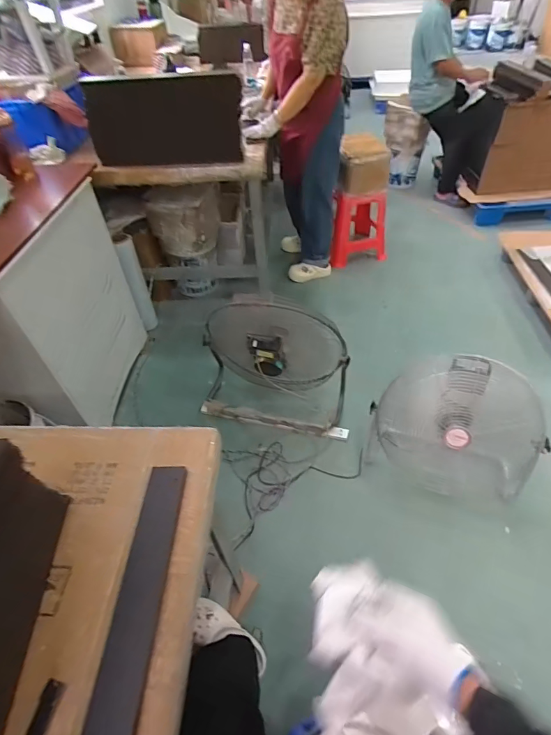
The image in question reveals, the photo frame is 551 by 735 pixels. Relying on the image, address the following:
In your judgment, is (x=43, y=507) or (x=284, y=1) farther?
(x=284, y=1)

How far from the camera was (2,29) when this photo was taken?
1271mm

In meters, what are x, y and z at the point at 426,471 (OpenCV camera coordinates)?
(0.514, 0.355, 1.347)

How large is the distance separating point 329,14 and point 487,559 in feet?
6.173

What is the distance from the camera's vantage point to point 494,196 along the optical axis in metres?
2.366

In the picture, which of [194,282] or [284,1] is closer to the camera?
[284,1]

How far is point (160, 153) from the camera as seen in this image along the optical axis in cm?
136.1

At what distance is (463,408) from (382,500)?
421mm

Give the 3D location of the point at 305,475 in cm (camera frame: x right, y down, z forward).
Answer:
(11.3, 40.2, 147.6)

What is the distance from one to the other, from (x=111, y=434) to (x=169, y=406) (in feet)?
3.559

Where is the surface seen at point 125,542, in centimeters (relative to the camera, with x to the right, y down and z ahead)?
(-22.4, 26.0, 59.0)

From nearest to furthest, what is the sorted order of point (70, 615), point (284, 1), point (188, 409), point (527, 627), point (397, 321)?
point (70, 615) < point (527, 627) < point (284, 1) < point (188, 409) < point (397, 321)

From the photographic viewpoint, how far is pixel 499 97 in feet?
7.049

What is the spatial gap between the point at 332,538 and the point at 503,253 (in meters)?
1.715

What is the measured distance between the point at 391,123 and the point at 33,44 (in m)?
1.949

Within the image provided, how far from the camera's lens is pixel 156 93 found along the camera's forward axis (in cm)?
126.6

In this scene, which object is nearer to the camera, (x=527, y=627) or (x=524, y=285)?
(x=527, y=627)

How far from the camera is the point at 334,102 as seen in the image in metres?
1.621

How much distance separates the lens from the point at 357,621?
46.0 cm

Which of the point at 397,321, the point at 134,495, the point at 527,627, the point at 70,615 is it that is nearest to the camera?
the point at 70,615

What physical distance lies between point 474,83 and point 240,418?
2.283 meters

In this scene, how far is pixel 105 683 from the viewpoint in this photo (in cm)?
48.0

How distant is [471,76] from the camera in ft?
7.238
